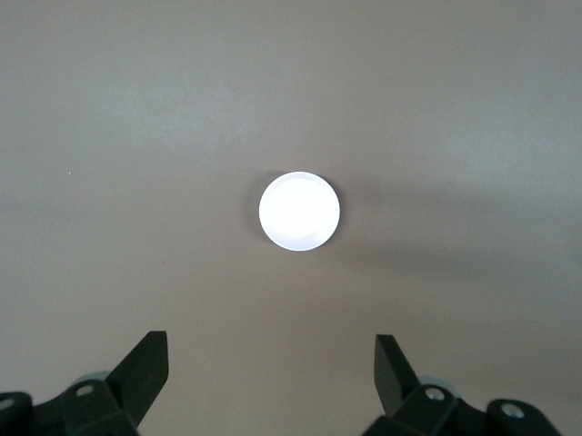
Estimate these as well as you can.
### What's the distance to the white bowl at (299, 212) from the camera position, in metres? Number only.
0.563

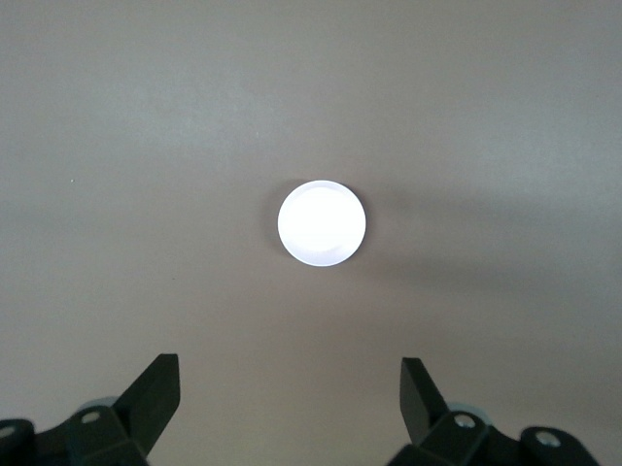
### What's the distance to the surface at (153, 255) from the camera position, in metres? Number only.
0.578

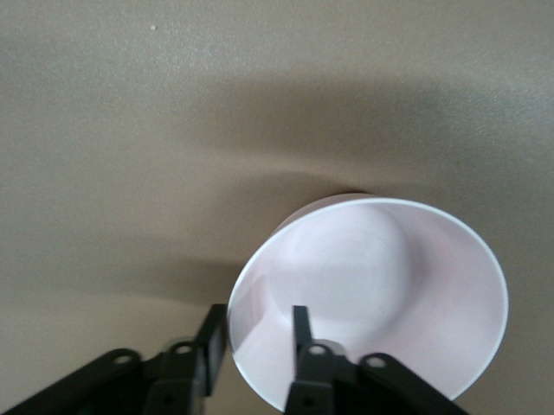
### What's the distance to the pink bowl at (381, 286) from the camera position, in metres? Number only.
0.178

